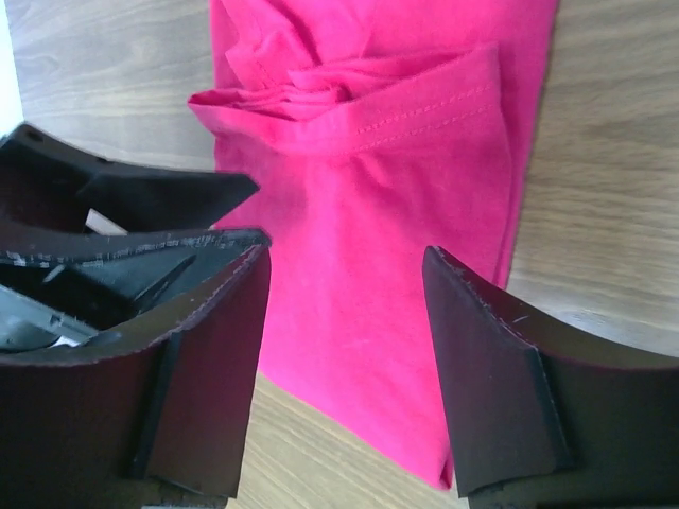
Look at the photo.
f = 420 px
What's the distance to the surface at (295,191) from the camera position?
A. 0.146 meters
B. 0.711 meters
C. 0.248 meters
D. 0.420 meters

C.

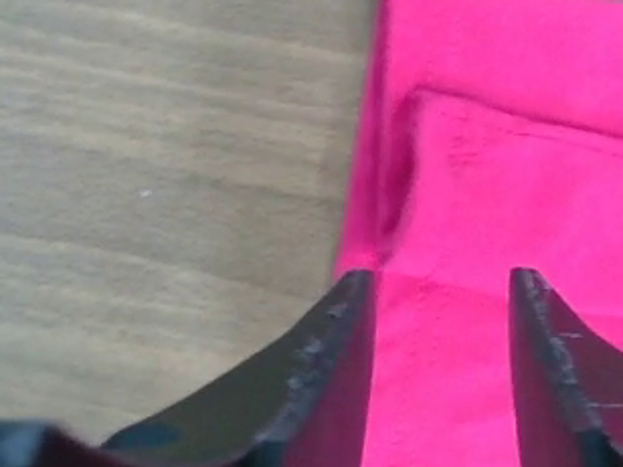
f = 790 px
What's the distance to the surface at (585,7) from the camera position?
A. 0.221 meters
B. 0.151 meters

A.

